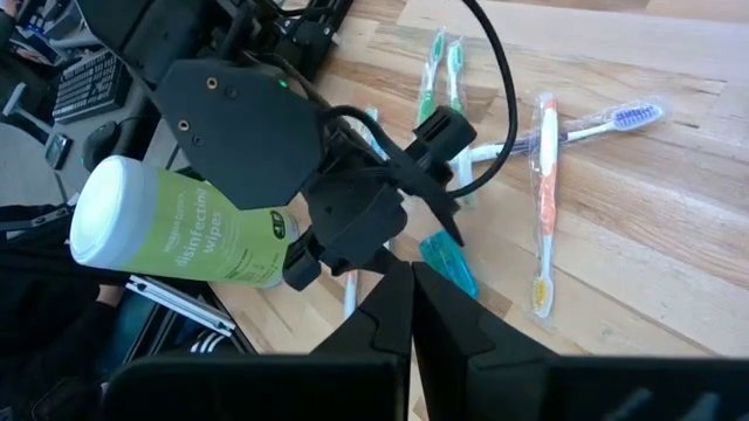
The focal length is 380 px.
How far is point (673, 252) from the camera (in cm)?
26.5
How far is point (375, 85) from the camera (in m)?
0.481
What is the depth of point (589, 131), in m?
0.311
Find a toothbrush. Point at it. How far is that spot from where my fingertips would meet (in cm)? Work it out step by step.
Where the fingertips would meet: at (412, 276), depth ≈ 10.9 cm
Toothbrush: at (550, 124), depth ≈ 32.0 cm
Ahead = object depth - fingertip depth = 32.0 - 10.9 = 21.1 cm
Right of the fingertips ≈ 13.8 cm
Down from the fingertips ≈ -9.2 cm
Total distance = √(ahead² + right² + down²) = √(21.1² + 13.8² + (-9.2)²) = 26.8 cm
